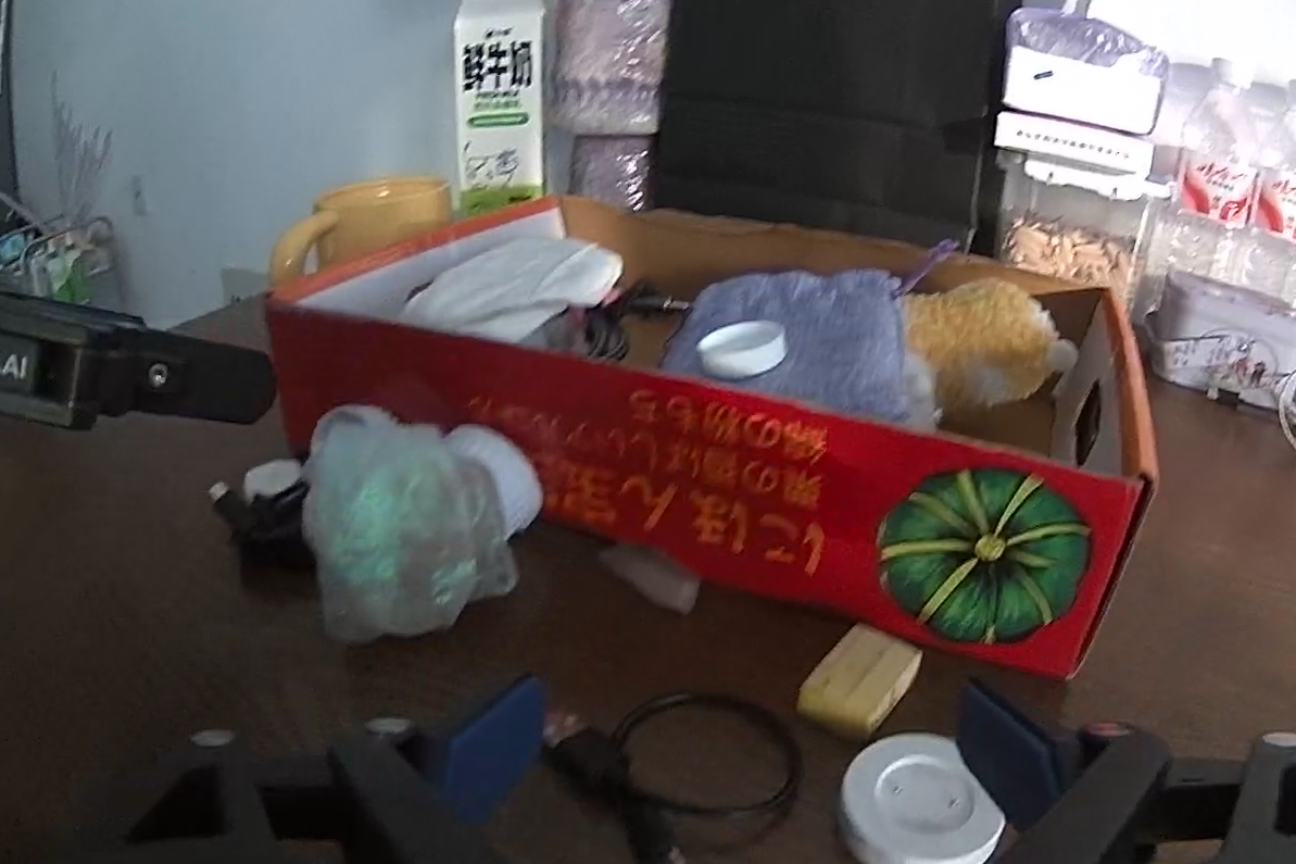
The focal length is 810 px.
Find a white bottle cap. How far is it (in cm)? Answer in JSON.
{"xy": [917, 816], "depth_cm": 17.4}
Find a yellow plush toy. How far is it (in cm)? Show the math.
Pixel: (990, 346)
Endpoints: (976, 281), (1004, 403)
Apparent span = √((1004 - 976)² + (403 - 281)²) = 125 px
True span ≈ 5.4 cm
Depth = focal length · true span / apparent span = 810 · 5.4 / 125 = 35.0 cm
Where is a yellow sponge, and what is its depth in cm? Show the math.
Pixel: (869, 670)
Endpoints: (826, 656), (893, 708)
Apparent span = √((893 - 826)² + (708 - 656)²) = 85 px
True span ≈ 2.3 cm
Depth = focal length · true span / apparent span = 810 · 2.3 / 85 = 21.9 cm
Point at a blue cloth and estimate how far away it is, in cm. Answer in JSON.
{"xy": [845, 321], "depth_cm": 30.0}
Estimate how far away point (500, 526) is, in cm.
21.7
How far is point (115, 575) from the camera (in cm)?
23.1
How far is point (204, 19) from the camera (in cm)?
93.1
